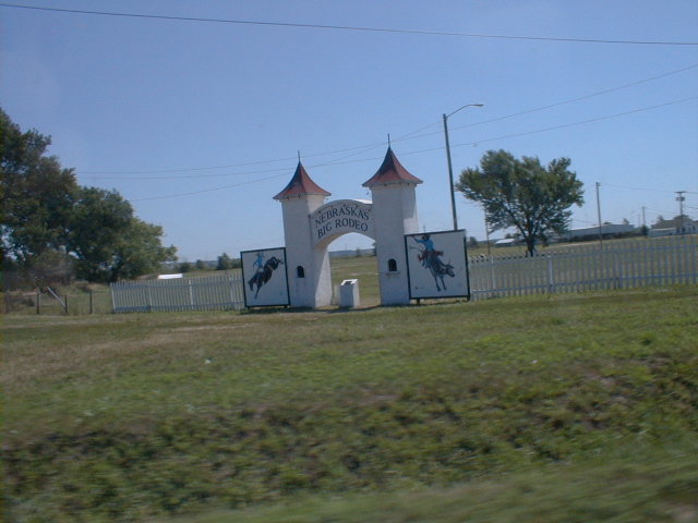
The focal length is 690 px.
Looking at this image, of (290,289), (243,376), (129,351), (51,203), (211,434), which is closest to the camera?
(211,434)

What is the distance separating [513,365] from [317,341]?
5.33m

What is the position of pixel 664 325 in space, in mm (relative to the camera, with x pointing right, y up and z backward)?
(5549, -1121, -12078)

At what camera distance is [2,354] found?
15.9 meters

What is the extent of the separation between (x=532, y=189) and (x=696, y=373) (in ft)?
110

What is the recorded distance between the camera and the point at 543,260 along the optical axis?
23703 mm

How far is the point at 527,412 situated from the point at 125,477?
487 centimetres

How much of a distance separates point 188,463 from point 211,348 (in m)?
6.67

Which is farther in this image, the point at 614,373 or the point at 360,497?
the point at 614,373

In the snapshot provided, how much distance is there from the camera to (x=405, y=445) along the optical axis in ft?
26.6

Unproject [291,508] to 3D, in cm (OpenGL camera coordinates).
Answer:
(-52, -223, -621)

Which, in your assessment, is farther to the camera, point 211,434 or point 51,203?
point 51,203

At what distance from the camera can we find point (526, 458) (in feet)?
25.9

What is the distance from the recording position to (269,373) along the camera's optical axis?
10695mm

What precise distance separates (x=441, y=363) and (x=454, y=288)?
13727 mm

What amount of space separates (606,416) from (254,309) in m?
20.0

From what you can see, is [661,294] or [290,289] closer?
[661,294]

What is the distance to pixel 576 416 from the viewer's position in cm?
860

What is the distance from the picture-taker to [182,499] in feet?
23.8

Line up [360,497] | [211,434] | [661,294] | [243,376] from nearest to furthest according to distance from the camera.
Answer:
[360,497]
[211,434]
[243,376]
[661,294]

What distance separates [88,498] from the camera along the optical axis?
7.32 meters

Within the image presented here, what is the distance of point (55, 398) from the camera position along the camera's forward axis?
32.9 ft

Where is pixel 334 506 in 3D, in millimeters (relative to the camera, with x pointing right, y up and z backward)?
(-129, -2153, -6043)
